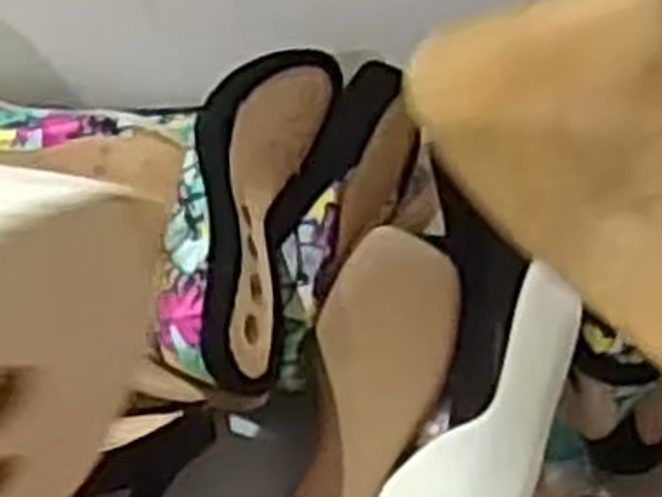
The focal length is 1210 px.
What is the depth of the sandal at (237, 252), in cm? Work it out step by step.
Endpoints: (291, 49), (215, 390)
Real span ≈ 20.5 cm
Span in the image = sqrt((291 - 215)^2 + (390 - 49)^2) = 349 px
Distance = focal length * real span / span in the image = 1210 * 20.5 / 349 = 71.1 cm
